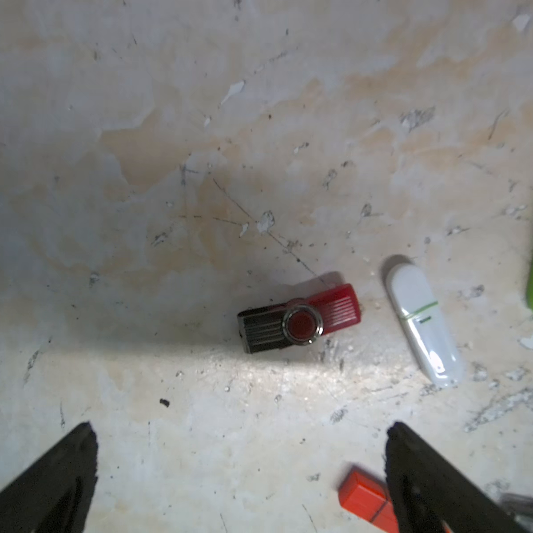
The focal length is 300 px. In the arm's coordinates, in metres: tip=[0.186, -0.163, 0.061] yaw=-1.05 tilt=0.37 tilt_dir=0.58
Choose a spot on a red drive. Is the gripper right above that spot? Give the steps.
Red drive: pixel (293, 323)
Spot straight below the gripper: (253, 364)
Offset right in the image ≈ 0.018 m
Offset up in the image ≈ 0.023 m
Image right, in the arm's axes = (cos(yaw), sin(yaw)) = (cos(-1.05), sin(-1.05)) = (0.498, -0.867)
Image up, in the arm's axes = (-sin(yaw), cos(yaw)) = (0.867, 0.498)
Move = offset right · image right + offset up · image up = 0.018 · (0.498, -0.867) + 0.023 · (0.867, 0.498) = (0.029, -0.004) m
New position = tip + move = (0.186, -0.163) + (0.029, -0.004) = (0.215, -0.167) m
Distance to move = √(0.029² + (-0.004)²) = 0.029 m
Lined up (within 0.02 m)? 0.029 ≥ 0.02, so no
